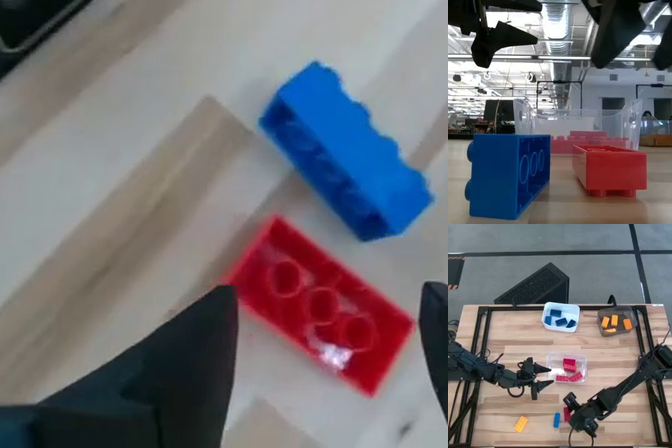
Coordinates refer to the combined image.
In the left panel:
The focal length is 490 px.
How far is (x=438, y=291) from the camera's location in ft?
0.311

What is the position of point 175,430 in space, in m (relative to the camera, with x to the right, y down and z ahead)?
(-0.006, 0.028, 0.067)

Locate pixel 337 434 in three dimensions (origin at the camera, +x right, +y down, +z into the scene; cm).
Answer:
(4.2, 7.8, 17.7)

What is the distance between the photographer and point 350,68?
0.644 feet

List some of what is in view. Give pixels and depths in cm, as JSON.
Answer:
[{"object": "red block", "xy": [320, 307], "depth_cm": 16.3}, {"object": "blue block", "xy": [345, 151], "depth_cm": 16.0}]

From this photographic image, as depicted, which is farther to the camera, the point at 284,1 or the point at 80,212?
the point at 284,1

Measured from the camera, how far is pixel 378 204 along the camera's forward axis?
159 mm

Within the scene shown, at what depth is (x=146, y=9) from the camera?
0.615 feet

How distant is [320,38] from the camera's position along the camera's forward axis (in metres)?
0.196

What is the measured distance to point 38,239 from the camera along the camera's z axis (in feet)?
0.564

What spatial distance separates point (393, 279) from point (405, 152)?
2.08 inches

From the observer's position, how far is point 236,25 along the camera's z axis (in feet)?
0.629

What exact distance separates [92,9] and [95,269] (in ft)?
0.314

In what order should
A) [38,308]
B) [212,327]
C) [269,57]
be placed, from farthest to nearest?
[269,57], [38,308], [212,327]

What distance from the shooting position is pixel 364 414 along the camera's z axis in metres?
0.179

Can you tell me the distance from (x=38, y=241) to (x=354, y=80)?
0.135 meters

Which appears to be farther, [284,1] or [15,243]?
[284,1]

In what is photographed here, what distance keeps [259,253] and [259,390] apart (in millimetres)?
52
